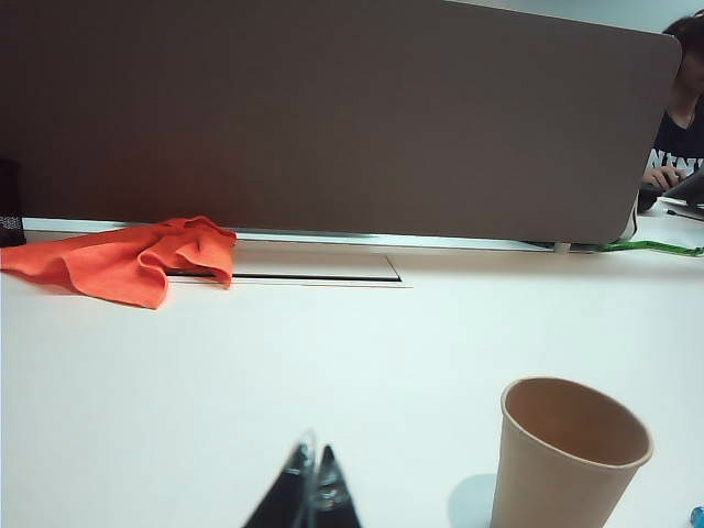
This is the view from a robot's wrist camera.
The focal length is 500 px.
<question>what depth is the cloth at column 132, row 259 at
[mm] Number only.</question>
<answer>583</answer>
<question>The seated person at column 681, row 109 and the surface at column 211, row 97: which of them is farther from the lens?</question>
<answer>seated person at column 681, row 109</answer>
<question>Camera distance of the cup at column 568, row 462? [mm] Number only.</question>
<answer>240</answer>
